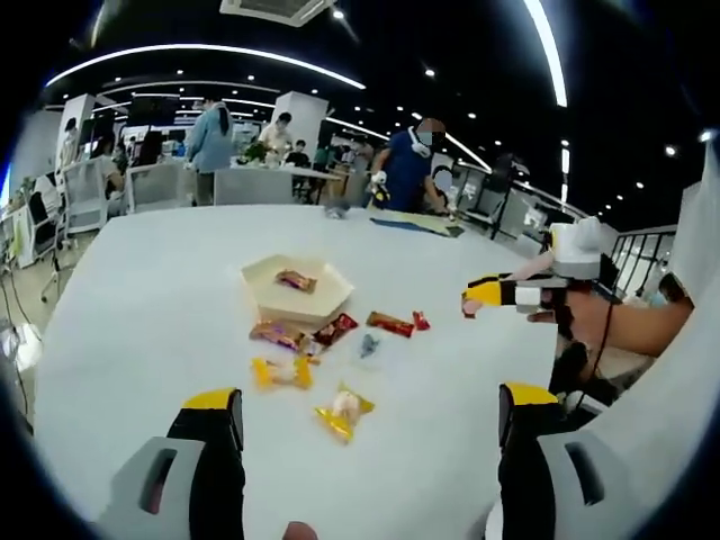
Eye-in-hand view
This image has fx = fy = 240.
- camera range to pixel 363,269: 25 in
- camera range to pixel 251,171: 38 in
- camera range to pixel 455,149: 207 in
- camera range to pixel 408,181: 62 in
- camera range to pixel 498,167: 72 in
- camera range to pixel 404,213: 63 in
